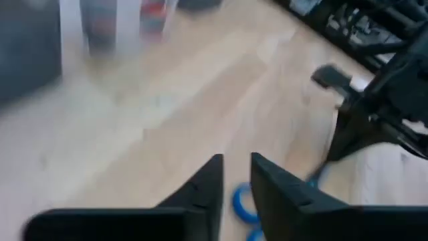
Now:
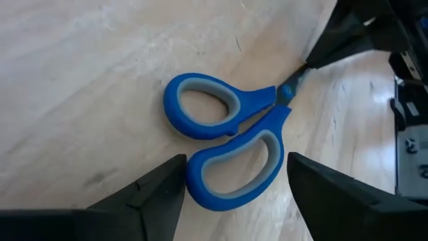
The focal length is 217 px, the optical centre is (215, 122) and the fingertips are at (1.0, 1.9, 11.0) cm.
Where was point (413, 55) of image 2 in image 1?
[411, 143]
